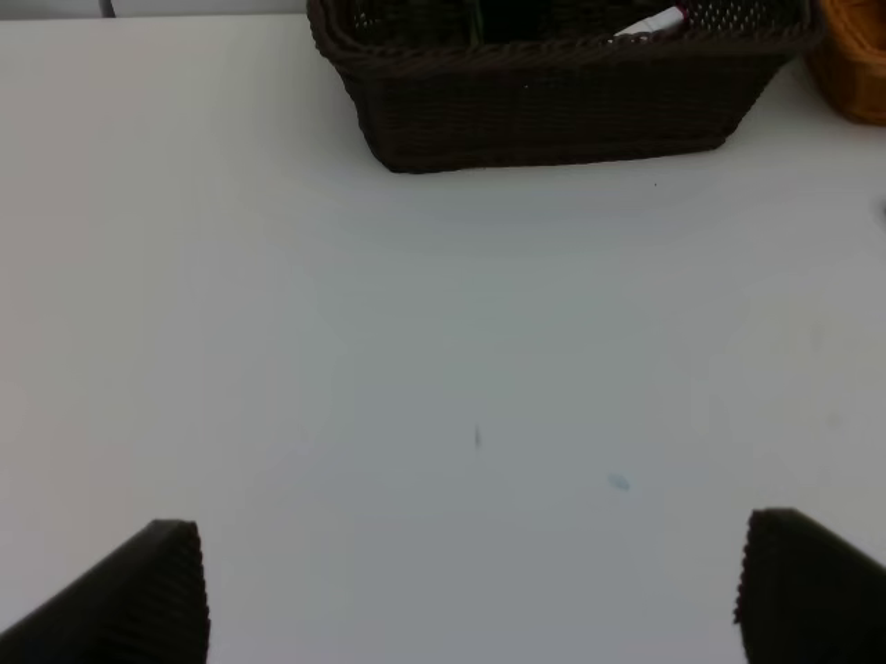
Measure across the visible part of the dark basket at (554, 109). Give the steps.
Actual size: about 25.0 cm
Edges: (345, 87), (766, 87)
Size in pixels = 766 - 345 = 421 px
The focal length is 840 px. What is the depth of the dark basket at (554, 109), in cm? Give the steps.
Distance from the camera = focal length * actual size / size in pixels = 840 * 25.0 / 421 = 49.9 cm
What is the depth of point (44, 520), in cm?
39.3
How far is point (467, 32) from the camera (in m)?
0.61
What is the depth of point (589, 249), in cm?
51.3
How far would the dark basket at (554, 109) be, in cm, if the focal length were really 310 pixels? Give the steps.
Distance from the camera = focal length * actual size / size in pixels = 310 * 25.0 / 421 = 18.4 cm
